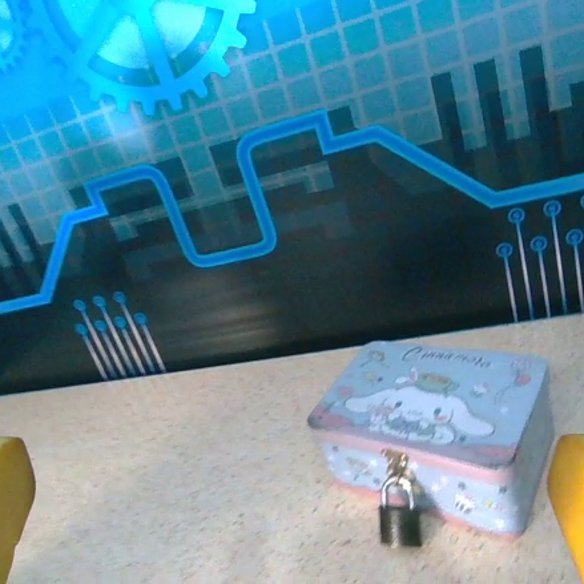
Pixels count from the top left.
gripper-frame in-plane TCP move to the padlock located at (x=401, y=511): Right 9 centimeters, down 27 centimeters.
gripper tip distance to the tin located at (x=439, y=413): 35 centimeters.
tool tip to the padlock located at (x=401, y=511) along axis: 21 centimeters.
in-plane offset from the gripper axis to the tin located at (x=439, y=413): Right 12 centimeters, down 21 centimeters.
